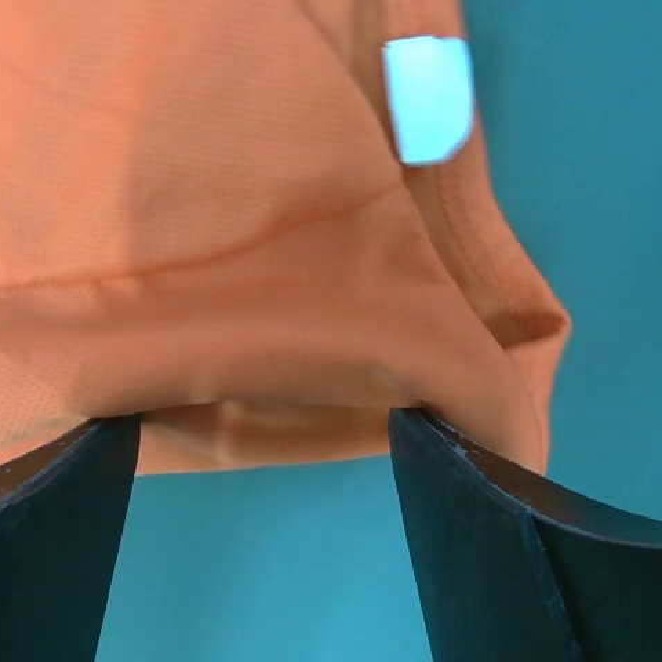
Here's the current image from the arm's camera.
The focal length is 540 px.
For the fingertips to be even with the orange cloth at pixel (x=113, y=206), the arm must advance 1 inch.
With the gripper as reference, the orange cloth sits to the left.
